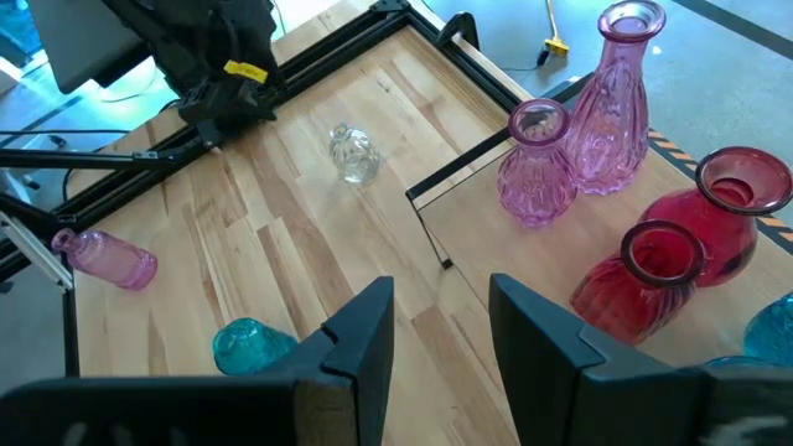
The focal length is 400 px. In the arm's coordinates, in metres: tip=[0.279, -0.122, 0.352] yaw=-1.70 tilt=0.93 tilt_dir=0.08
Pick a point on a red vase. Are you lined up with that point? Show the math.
Red vase: at (745, 181)
Spot straight below the gripper: (512, 414)
Gap right in the image: about 0.150 m
Gap up in the image: about 0.091 m
Image right, in the arm's axes = (cos(yaw), sin(yaw)) = (cos(-1.70), sin(-1.70)) = (-0.129, -0.992)
Image up, in the arm's axes = (-sin(yaw), cos(yaw)) = (0.992, -0.129)
Move = gap right * image right + gap up * image up = 0.150 * (-0.129, -0.992) + 0.091 * (0.992, -0.129) = (0.071, -0.161) m
Goal = tip + move = (0.279, -0.122) + (0.071, -0.161) = (0.350, -0.283) m
Length of the move = sqrt(0.071^2 + (-0.161)^2) = 0.176 m
Lined up (within 0.02 m)? 0.176 >= 0.02, so no
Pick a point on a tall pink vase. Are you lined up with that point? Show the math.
Tall pink vase: at (607, 138)
Spot straight below the gripper: (512, 414)
Gap right in the image: about 0.101 m
Gap up in the image: about 0.162 m
Image right, in the arm's axes = (cos(yaw), sin(yaw)) = (cos(-1.70), sin(-1.70)) = (-0.129, -0.992)
Image up, in the arm's axes = (-sin(yaw), cos(yaw)) = (0.992, -0.129)
Move = gap right * image right + gap up * image up = 0.101 * (-0.129, -0.992) + 0.162 * (0.992, -0.129) = (0.148, -0.121) m
Goal = tip + move = (0.279, -0.122) + (0.148, -0.121) = (0.427, -0.243) m
Length of the move = sqrt(0.148^2 + (-0.121)^2) = 0.191 m
Lined up (within 0.02 m)? 0.191 >= 0.02, so no
